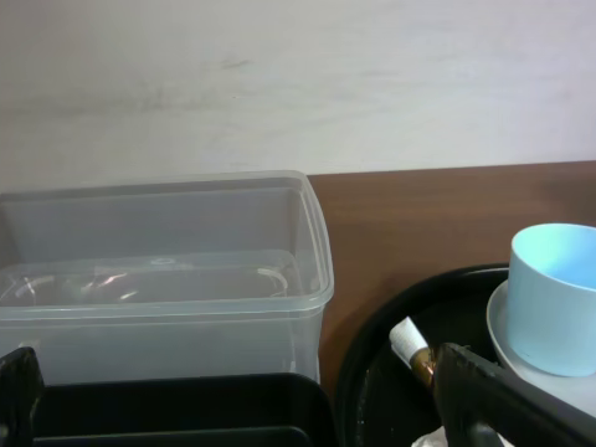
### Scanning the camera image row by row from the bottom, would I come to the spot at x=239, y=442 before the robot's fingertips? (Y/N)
Y

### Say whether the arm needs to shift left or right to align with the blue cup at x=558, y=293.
right

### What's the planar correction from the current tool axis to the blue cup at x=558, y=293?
193 millimetres to the right, 72 millimetres down

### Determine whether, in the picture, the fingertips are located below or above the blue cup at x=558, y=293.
below

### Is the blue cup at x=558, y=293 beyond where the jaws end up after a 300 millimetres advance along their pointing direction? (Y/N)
N

